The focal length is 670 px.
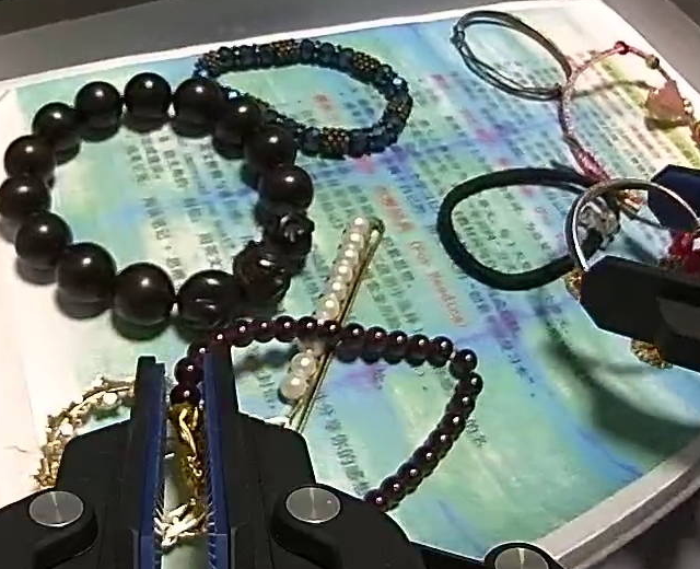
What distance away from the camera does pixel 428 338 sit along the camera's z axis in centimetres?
16.2

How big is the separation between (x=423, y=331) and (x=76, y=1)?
0.455 feet

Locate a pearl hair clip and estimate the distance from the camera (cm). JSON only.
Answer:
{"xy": [336, 310], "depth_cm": 16.2}

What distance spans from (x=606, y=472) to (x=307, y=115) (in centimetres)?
13.3

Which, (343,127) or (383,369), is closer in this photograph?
(383,369)

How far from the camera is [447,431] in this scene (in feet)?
0.491

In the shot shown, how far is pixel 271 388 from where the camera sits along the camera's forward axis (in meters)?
0.148

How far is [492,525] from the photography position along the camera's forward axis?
0.138 meters

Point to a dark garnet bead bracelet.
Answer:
(417, 352)

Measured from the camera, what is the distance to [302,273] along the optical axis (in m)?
0.169

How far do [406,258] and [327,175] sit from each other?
0.111 feet

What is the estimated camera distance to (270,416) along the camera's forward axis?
144 millimetres

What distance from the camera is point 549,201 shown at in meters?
0.200

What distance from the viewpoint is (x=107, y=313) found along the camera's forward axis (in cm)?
14.9

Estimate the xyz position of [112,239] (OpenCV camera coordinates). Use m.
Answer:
(-0.059, -0.011, 0.161)

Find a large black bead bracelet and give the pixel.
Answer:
(144, 200)

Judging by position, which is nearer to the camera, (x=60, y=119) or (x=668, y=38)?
(x=60, y=119)

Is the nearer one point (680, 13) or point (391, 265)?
point (391, 265)

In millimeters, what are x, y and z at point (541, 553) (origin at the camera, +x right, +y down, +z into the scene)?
(24, 32, 75)

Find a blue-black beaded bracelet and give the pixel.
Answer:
(319, 102)

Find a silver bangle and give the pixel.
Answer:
(598, 217)

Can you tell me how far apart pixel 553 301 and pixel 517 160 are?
5.2 centimetres
